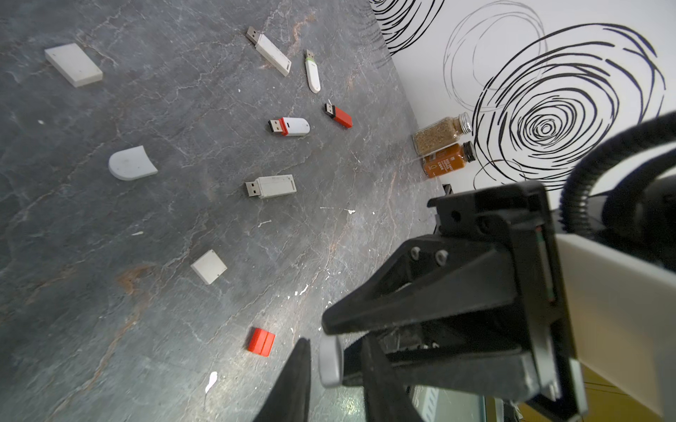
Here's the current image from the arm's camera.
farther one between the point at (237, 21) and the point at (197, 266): The point at (237, 21)
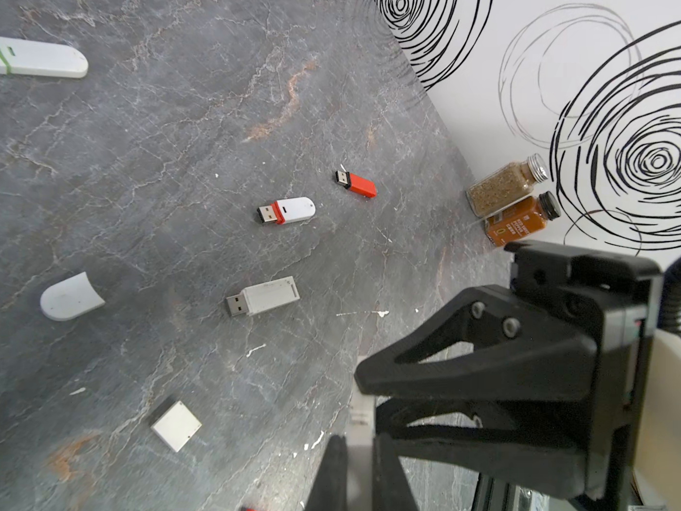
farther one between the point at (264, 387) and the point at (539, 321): The point at (264, 387)
